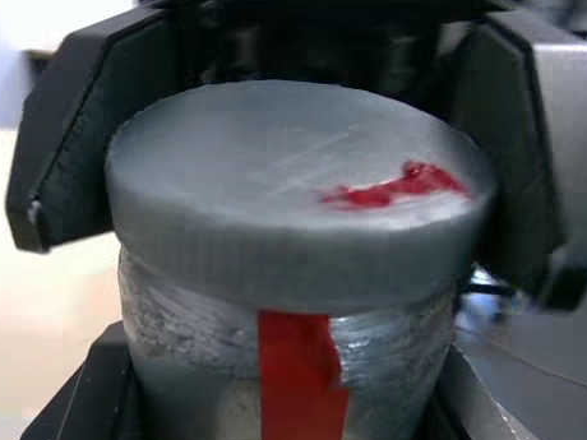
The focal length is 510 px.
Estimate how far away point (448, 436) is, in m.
0.06
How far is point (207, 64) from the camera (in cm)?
9.4
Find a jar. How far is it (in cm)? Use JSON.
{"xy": [276, 422], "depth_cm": 6.0}
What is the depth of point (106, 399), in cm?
6.7
